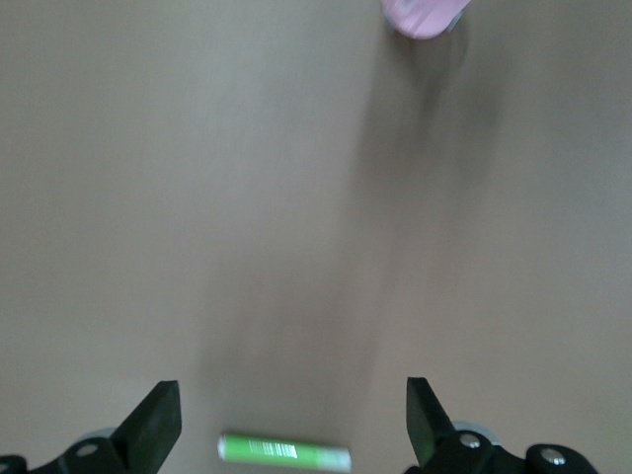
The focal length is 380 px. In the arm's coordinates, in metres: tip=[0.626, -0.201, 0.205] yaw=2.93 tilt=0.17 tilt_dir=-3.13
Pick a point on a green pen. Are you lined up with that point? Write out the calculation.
Green pen: pixel (235, 448)
Spot straight below the gripper: (272, 294)
Gap right in the picture ~ -0.040 m
Gap up in the picture ~ -0.146 m
Picture right, in the arm's axes = (cos(yaw), sin(yaw)) = (cos(2.93), sin(2.93)) = (-0.978, 0.210)
Picture up, in the arm's axes = (-sin(yaw), cos(yaw)) = (-0.210, -0.978)
Move = gap right * picture right + gap up * picture up = -0.040 * (-0.978, 0.210) + (-0.146) * (-0.210, -0.978) = (0.070, 0.134) m
New position = tip + move = (0.626, -0.201) + (0.070, 0.134) = (0.696, -0.067) m
Length of the move = sqrt(0.070**2 + 0.134**2) = 0.151 m
Lined up (within 0.02 m)? 0.151 >= 0.02, so no
